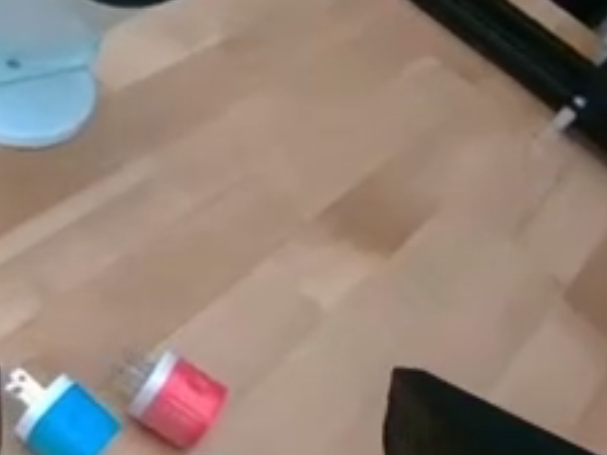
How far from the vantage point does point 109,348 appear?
41.9 centimetres

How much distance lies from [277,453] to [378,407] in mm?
74

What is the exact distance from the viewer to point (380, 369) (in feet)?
1.646

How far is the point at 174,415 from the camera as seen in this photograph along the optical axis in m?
0.389

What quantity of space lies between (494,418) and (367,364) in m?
0.409

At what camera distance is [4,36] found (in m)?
0.437

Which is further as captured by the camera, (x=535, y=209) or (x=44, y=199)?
(x=535, y=209)

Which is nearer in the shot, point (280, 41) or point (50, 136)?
point (50, 136)

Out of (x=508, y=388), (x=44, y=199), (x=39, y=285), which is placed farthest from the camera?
(x=508, y=388)

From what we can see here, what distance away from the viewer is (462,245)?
2.016 ft

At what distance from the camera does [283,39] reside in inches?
26.66

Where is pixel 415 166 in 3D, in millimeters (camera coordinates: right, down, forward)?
(74, -42, 649)

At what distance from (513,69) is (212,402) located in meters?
0.506

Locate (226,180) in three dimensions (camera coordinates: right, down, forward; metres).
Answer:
(-0.049, -0.029, 0.541)

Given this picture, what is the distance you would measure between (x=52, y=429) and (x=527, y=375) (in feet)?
1.029

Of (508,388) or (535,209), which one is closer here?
(508,388)

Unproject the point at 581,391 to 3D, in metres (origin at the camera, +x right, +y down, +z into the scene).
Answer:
(0.162, 0.100, 0.575)

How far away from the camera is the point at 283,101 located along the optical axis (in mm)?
624

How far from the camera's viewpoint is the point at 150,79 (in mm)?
570

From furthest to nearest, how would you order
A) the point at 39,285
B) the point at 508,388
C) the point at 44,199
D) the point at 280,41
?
1. the point at 280,41
2. the point at 508,388
3. the point at 44,199
4. the point at 39,285

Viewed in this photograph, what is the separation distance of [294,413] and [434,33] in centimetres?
44.6

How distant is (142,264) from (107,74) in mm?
152

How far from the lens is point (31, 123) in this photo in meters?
0.481
